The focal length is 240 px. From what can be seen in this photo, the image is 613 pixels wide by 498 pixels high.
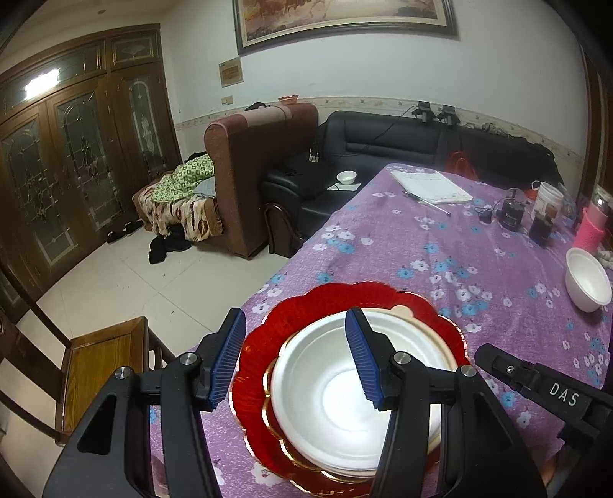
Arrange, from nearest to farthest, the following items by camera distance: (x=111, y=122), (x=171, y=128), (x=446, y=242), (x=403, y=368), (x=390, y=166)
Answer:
(x=403, y=368), (x=446, y=242), (x=390, y=166), (x=111, y=122), (x=171, y=128)

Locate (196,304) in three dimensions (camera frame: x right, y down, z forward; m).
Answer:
(-0.577, 0.312, 1.280)

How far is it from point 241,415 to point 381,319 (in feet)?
0.435

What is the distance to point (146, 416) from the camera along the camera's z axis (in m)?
0.056

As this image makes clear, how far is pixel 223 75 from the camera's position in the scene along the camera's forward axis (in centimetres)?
187.5

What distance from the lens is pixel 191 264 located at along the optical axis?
1.592 meters

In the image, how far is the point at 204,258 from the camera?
5.372 feet

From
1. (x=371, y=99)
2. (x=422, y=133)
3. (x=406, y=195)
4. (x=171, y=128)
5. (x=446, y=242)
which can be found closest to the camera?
(x=446, y=242)

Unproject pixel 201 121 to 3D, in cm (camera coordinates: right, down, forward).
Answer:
(-113.0, -157.4, 239.1)

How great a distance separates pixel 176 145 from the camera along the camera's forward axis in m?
2.739

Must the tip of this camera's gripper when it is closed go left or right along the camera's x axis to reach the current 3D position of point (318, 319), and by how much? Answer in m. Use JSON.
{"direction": "right", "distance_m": 0.023}

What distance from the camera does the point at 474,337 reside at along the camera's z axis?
19.9 centimetres

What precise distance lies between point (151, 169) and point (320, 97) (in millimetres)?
2283

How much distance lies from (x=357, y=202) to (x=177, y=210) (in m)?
1.579

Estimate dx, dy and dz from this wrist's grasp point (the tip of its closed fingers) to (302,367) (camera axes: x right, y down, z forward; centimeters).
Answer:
(0.6, 5.3, 3.3)

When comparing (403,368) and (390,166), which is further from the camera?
(390,166)

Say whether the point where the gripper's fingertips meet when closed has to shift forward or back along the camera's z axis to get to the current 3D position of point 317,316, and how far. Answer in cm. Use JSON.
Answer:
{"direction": "forward", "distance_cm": 8.6}

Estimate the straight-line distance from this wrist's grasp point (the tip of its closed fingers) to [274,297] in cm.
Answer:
15.1

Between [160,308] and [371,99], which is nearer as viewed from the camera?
[160,308]

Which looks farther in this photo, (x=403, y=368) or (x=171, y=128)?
(x=171, y=128)

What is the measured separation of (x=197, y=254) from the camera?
1686mm

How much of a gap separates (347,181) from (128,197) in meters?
2.607

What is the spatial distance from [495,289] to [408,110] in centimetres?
160.5

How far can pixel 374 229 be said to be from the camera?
0.384 meters

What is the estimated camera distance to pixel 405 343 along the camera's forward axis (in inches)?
6.60

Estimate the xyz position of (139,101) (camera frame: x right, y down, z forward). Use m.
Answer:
(-1.915, -1.848, 2.005)

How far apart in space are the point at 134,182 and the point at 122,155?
1.343 feet
